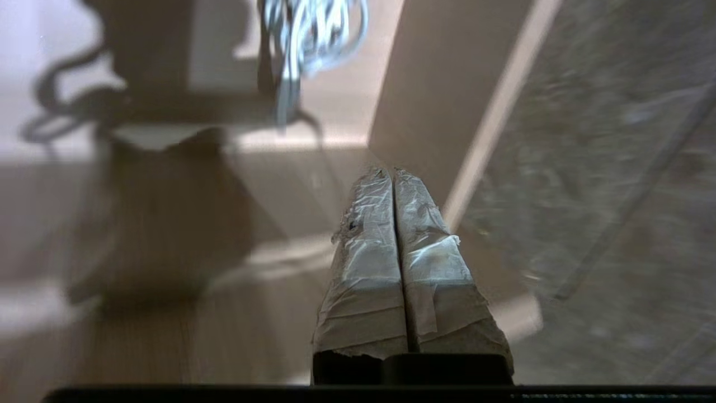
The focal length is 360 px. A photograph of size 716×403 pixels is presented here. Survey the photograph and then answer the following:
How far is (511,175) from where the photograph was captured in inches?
14.01

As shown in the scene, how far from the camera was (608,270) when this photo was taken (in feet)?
0.956

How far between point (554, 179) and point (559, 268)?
0.081 meters

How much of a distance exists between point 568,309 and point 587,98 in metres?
0.184

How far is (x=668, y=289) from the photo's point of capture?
25.9 centimetres

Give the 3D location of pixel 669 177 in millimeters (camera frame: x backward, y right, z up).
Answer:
(-249, 216, 17)

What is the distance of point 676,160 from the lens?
0.244 meters

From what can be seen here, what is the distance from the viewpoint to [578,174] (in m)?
0.301

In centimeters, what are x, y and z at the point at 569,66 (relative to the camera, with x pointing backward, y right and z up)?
(-29.3, 17.1, 11.1)

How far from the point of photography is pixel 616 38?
0.861ft

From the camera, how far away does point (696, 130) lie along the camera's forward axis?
234 mm

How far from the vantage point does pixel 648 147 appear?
0.843ft

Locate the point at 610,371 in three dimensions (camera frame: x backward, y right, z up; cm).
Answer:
(-30.1, 21.1, -14.3)

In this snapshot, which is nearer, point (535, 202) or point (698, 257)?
point (698, 257)

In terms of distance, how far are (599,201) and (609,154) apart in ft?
0.125

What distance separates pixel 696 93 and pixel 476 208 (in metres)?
0.204

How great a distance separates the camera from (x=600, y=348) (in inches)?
12.01

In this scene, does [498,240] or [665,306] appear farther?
[498,240]

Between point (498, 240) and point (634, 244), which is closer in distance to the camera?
point (634, 244)

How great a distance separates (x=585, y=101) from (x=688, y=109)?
0.066m

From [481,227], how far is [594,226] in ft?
0.384
